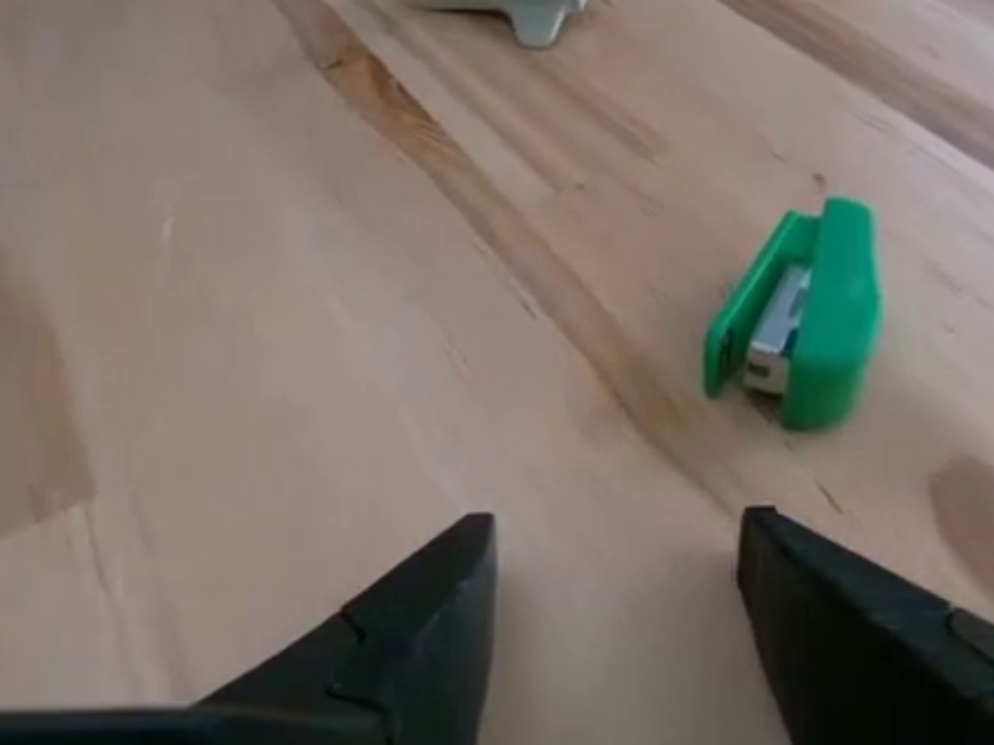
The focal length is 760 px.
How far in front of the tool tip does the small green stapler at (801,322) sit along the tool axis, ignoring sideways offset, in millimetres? The fingertips would draw level with the small green stapler at (801,322) after a forward move of 8 mm.
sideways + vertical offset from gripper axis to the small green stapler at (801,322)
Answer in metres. The alignment correction needed for the small green stapler at (801,322) in the gripper's frame is 0.023 m right and 0.030 m up.
